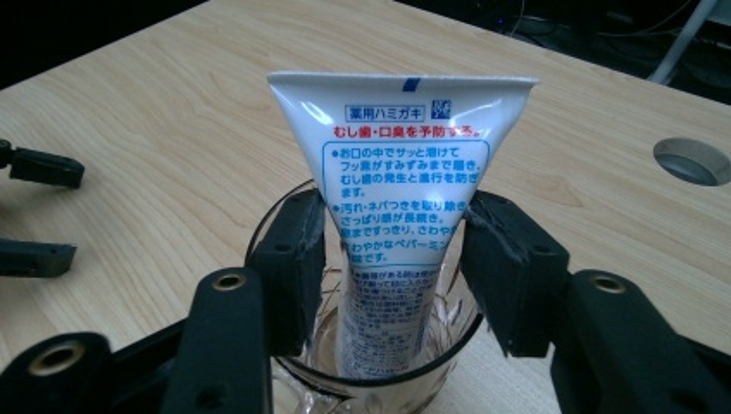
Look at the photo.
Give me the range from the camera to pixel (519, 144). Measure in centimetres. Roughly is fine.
29 cm
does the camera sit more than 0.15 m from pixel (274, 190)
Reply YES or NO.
YES
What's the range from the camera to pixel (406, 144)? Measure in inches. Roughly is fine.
3 in
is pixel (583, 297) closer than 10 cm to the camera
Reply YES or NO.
YES
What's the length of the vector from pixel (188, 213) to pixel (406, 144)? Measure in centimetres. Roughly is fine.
22 cm
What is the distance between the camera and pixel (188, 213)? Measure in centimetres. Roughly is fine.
26 cm
